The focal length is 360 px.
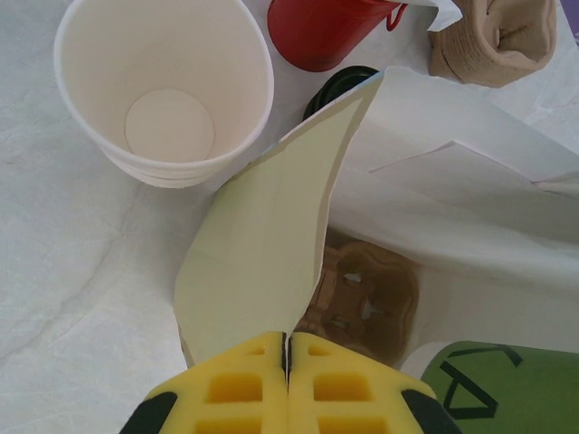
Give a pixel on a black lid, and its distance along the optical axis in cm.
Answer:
(339, 83), 30.0 cm

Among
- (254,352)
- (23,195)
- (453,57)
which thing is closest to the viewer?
(254,352)

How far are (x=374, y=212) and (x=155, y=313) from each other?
0.202 meters

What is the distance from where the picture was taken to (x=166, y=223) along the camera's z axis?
30.8 centimetres

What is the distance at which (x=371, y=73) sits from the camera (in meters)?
0.307

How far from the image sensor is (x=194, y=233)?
12.44 inches

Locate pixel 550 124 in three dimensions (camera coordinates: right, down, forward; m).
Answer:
(0.356, -0.126, 0.471)

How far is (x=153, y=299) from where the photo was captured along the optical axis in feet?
0.993

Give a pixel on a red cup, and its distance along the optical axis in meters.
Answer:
(326, 31), 0.293 meters

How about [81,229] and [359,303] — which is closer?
[81,229]

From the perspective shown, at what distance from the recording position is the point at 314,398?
0.202 ft

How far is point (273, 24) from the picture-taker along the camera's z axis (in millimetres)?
333

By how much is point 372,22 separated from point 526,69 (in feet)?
0.573

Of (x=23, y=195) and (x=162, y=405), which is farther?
(x=23, y=195)

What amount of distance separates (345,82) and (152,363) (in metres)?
0.291

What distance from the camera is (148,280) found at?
302mm

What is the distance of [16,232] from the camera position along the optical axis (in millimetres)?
272

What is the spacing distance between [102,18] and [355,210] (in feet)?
0.562

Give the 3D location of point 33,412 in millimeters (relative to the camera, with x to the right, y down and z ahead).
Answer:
(-193, 150, 272)
